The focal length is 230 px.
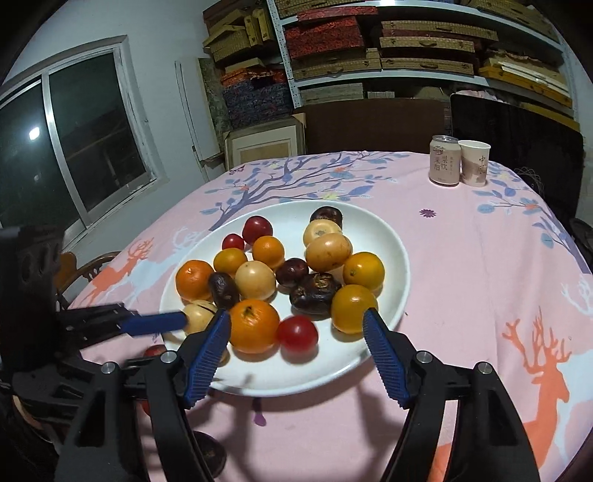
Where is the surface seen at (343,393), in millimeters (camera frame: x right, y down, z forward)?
(33, 103, 142)

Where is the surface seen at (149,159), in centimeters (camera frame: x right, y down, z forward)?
(-96.0, -59.7, 115.4)

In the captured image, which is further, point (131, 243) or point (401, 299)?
point (131, 243)

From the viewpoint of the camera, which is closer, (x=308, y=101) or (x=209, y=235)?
(x=209, y=235)

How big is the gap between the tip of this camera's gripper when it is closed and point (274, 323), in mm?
45

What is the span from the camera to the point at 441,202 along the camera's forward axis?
313 mm

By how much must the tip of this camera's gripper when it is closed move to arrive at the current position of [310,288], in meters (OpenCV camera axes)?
(0.009, -0.006, 0.063)

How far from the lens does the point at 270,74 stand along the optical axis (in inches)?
55.41

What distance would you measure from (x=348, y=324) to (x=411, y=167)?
0.43 m

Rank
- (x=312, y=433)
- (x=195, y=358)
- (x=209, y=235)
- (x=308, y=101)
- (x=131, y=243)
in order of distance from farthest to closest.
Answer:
1. (x=308, y=101)
2. (x=131, y=243)
3. (x=209, y=235)
4. (x=312, y=433)
5. (x=195, y=358)

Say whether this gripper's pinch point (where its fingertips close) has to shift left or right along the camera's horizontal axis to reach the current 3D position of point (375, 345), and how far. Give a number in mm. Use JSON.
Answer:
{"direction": "right", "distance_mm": 35}

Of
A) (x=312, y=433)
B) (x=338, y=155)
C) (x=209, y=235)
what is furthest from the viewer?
(x=338, y=155)

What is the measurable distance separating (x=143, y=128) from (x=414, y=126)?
1602 millimetres

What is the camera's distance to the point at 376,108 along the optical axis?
3.362 ft

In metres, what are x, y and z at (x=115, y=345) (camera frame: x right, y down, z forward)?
(-0.233, 0.118, 0.204)

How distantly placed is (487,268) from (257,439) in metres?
0.27

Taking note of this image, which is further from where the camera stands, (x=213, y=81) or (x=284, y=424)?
(x=213, y=81)

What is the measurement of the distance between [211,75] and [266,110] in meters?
0.57

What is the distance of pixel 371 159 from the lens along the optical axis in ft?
1.69

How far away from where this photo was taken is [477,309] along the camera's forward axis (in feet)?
0.52

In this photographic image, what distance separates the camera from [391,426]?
0.11 m

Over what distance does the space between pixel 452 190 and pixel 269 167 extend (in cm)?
47.8

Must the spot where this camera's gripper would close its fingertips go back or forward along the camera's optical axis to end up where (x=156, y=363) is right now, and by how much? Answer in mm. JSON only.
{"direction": "back", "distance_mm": 62}

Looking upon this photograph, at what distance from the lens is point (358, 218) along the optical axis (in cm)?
26.4

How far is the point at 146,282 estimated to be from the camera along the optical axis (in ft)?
0.97

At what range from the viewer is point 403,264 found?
183mm

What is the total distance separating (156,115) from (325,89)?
1064mm
